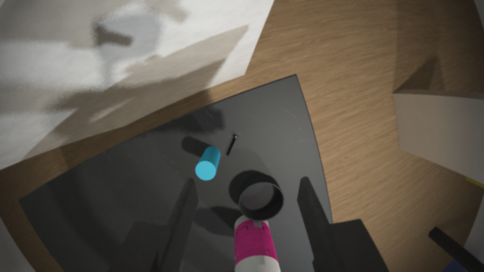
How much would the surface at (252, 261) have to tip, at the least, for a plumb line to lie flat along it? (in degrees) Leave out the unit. 0
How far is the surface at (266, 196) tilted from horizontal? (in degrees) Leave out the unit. 0
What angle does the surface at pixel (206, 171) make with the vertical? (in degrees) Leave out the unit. 90
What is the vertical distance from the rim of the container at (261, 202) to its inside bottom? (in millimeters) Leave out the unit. 21
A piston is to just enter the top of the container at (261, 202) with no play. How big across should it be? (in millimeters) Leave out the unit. 51
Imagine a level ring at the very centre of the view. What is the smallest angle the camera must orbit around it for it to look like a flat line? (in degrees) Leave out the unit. 79
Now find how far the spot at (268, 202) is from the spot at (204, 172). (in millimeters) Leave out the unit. 106
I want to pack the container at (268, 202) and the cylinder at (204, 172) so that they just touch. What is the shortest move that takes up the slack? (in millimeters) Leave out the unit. 41
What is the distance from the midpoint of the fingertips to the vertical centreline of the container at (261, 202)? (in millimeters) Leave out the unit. 68
